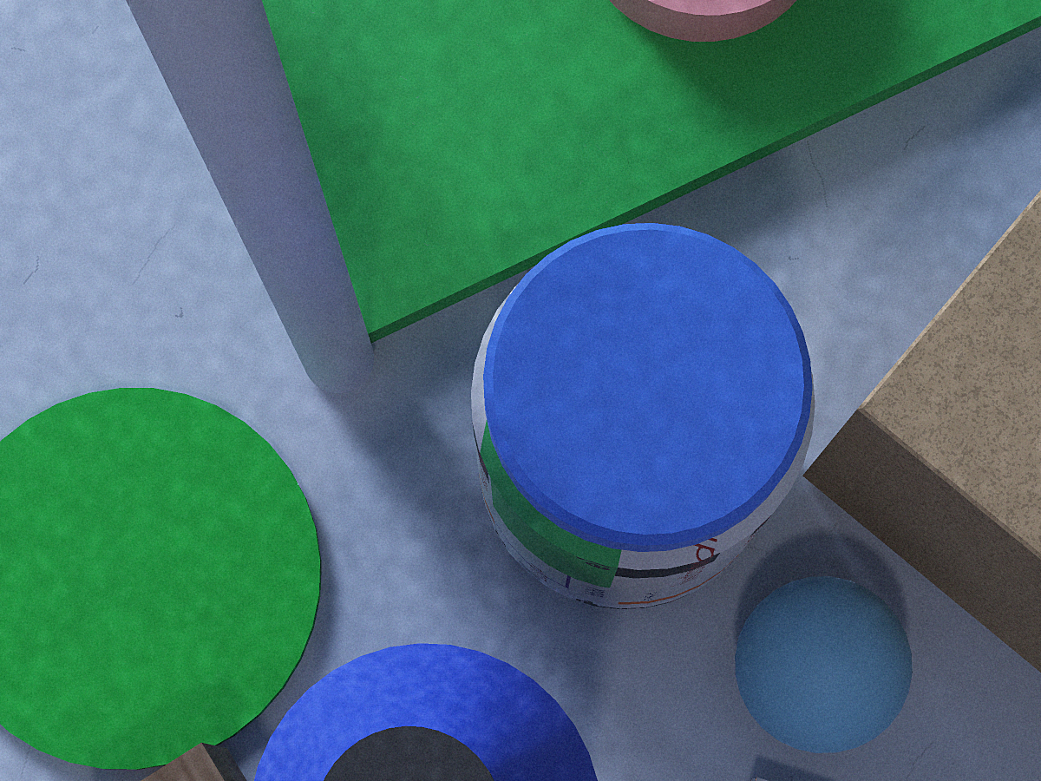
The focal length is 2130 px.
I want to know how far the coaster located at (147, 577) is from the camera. 21.3 inches
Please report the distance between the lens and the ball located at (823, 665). 19.6 inches
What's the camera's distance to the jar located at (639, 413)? 17.3 inches
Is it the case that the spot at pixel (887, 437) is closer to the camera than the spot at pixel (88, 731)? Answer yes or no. yes
